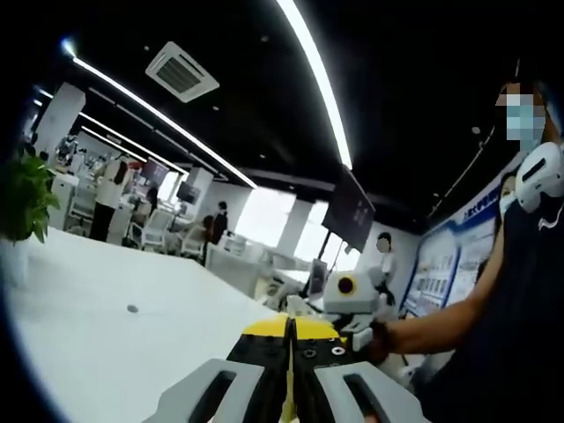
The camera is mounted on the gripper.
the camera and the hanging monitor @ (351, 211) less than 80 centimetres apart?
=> No
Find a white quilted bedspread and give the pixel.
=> Not found
